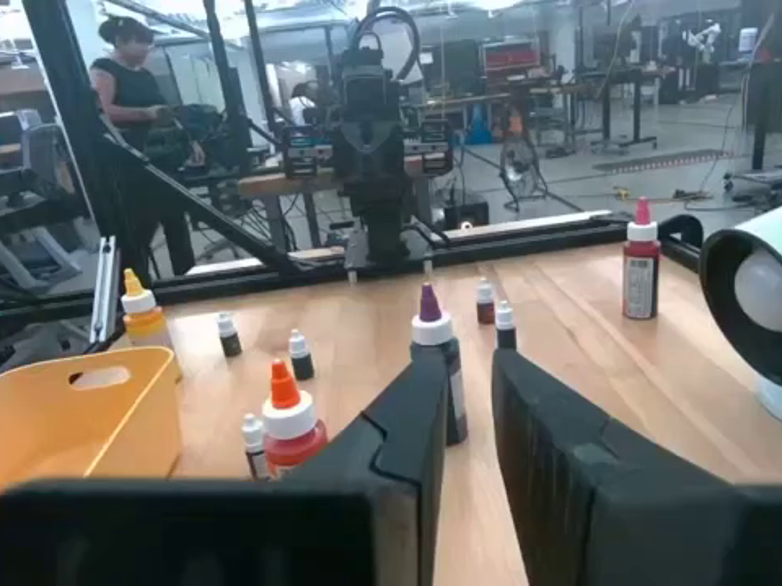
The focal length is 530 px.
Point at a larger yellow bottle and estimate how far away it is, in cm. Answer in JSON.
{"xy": [145, 316], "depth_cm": 49.5}
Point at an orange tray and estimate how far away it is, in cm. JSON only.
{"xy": [87, 428], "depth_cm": 41.1}
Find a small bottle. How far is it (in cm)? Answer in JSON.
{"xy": [297, 433], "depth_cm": 27.8}
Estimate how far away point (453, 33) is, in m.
3.931
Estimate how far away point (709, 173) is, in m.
4.182
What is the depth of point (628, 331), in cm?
51.6
